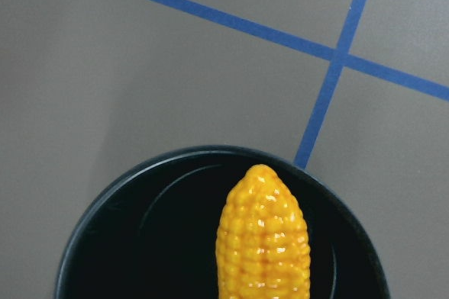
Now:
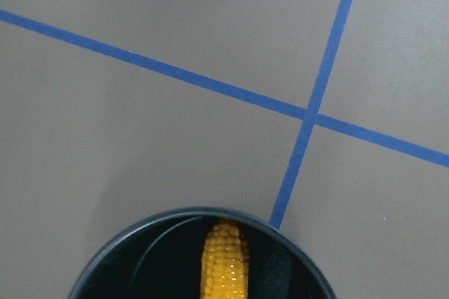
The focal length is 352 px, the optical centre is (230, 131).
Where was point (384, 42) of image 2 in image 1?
out of view
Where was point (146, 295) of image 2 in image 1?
[154, 249]
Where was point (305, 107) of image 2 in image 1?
[334, 46]
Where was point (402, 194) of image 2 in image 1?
[440, 145]
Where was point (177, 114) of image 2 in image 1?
[188, 53]
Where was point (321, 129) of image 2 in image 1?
[350, 71]
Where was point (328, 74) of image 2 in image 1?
[361, 9]
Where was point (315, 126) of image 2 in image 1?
[344, 68]
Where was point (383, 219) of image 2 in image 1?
[417, 172]
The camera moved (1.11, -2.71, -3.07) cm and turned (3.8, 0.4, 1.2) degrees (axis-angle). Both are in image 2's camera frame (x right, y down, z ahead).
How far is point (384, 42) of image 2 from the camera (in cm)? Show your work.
Same point in image 1: out of view, so can't triangulate
Depth ≈ 30.5 cm
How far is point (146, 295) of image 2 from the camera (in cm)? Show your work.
Same point in image 1: (154, 249)
Lens distortion: small
With the camera's turn undone = (154, 249) rotated by (-3.8, -0.4, -1.2) degrees = (152, 277)
Parallax in y = 277 − 295 = -18 px
Pixels from centre = 277 − 131 = 146 px
Depth = (focal length × move down − pixels from centre × move ahead) ÷ parallax = (352 × (-2.71) − 146 × (-3.07)) ÷ (-18) = (-953.92 − (-448.22)) ÷ (-18) = -505.7 ÷ (-18) = 28.1 cm
